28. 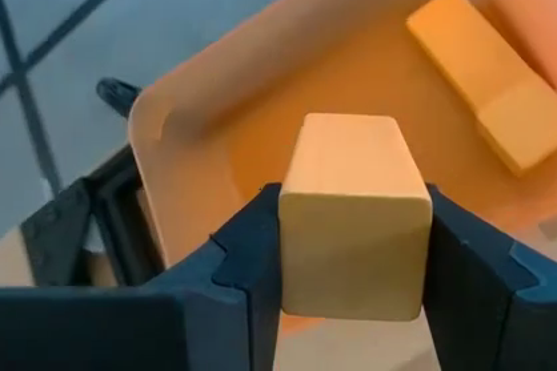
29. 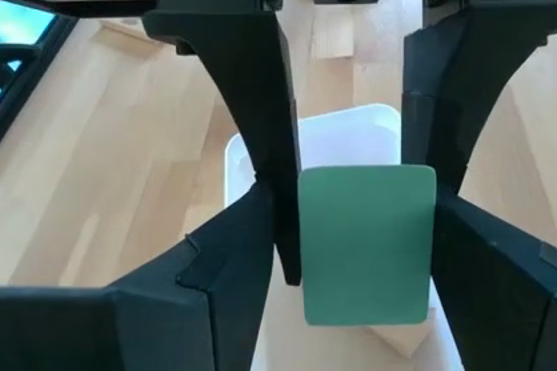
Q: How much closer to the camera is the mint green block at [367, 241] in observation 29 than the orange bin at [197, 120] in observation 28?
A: 150 millimeters.
